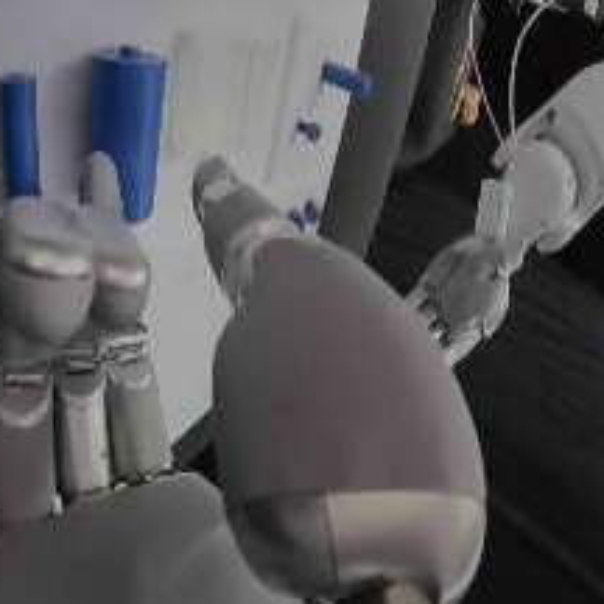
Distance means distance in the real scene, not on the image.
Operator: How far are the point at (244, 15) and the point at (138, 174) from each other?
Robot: Roughly 12.0 centimeters
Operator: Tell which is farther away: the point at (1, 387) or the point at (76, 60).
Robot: The point at (76, 60)
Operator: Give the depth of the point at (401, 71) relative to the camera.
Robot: Roughly 56.3 centimeters
